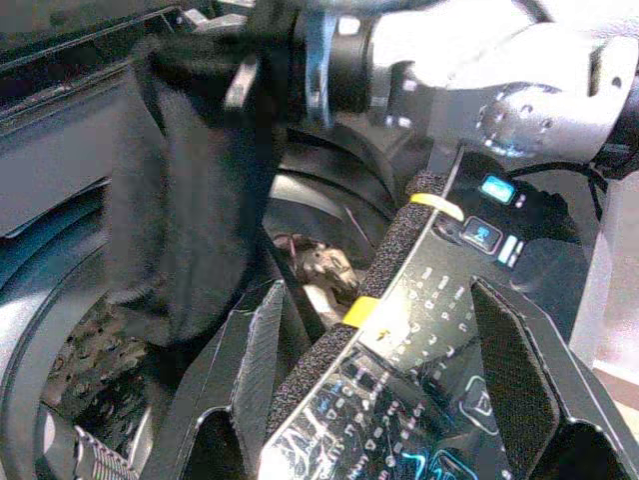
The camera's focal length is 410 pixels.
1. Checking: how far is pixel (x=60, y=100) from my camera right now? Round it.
30 cm
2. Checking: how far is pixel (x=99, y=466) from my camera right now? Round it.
42 cm
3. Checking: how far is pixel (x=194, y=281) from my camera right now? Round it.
23 cm
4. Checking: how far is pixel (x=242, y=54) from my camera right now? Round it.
18 cm
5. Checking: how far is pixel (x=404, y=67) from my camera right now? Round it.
18 cm
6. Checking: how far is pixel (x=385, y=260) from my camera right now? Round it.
21 cm
